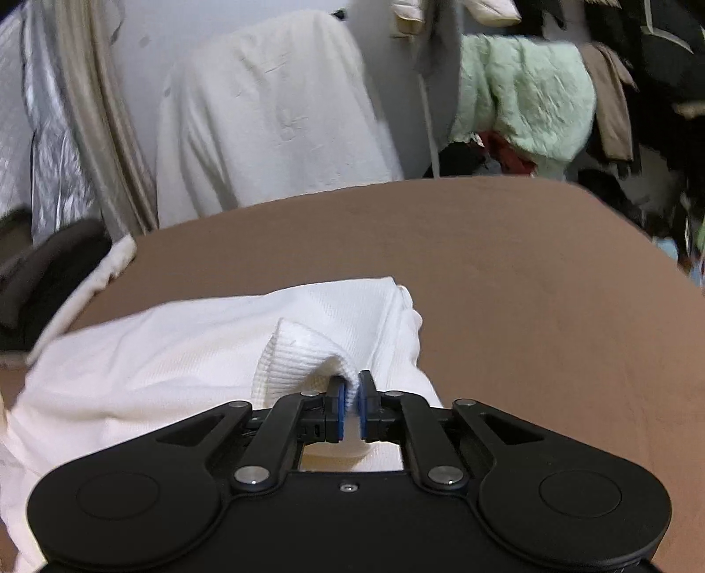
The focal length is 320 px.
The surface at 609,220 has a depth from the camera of 0.37 m.
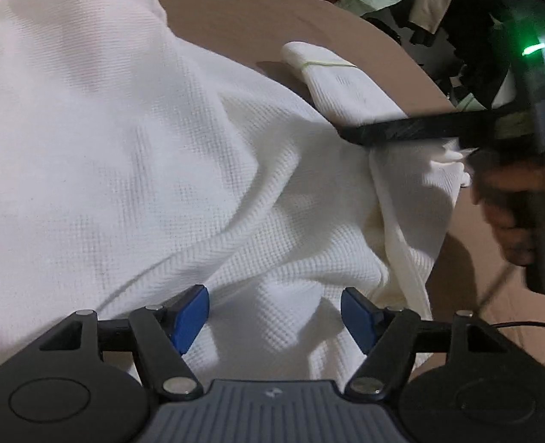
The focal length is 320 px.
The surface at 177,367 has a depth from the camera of 0.07 m.
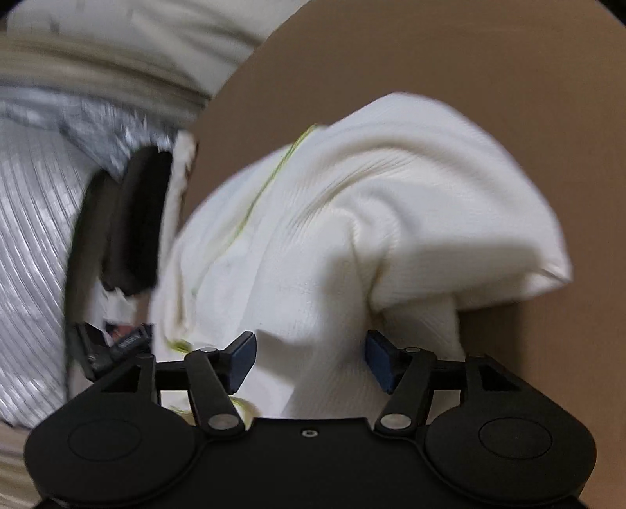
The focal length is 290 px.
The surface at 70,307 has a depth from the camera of 0.99 m.
